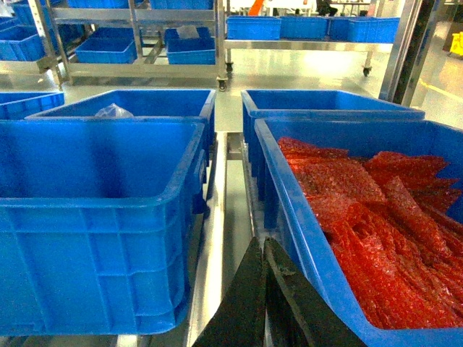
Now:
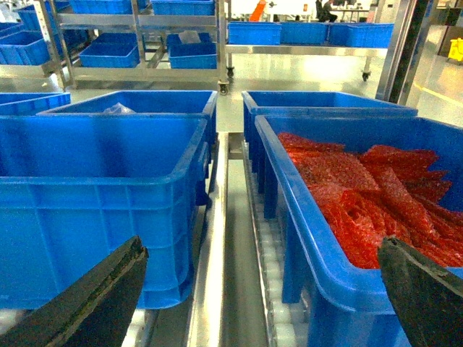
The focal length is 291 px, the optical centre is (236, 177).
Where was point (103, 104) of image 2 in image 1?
[97, 104]
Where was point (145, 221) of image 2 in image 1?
[136, 245]
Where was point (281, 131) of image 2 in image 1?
[281, 136]
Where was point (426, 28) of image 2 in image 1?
[434, 23]
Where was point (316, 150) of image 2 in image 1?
[319, 155]
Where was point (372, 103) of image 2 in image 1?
[377, 104]
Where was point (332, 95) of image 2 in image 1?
[334, 94]
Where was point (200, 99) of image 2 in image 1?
[197, 98]
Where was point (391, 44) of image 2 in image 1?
[396, 40]
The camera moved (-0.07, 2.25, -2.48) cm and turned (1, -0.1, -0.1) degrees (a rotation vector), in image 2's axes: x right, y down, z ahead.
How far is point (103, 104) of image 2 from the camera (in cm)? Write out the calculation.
Same point in image 1: (97, 104)
Lens distortion: small
Without the rotation = (97, 104) rotated by (-1, 0.1, 0.1) degrees = (98, 109)
Shift in x = 98 - 103 = -5 px, too small to triangulate
Depth by eye ≈ 85.6 cm
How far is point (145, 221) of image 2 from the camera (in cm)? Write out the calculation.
Same point in image 1: (136, 245)
Lens distortion: small
Without the rotation = (136, 245) rotated by (-1, 0.1, 0.1) degrees = (136, 250)
Shift in y = 250 - 221 = 29 px
Pixels from centre = 250 - 177 = 73 px
Depth = (focal length × move down - pixels from centre × move ahead) / shift = (291 × 2.25 - 73 × (-2.48)) / 29 = (654.75 - (-181.04)) / 29 = 835.79 / 29 = 28.8 cm
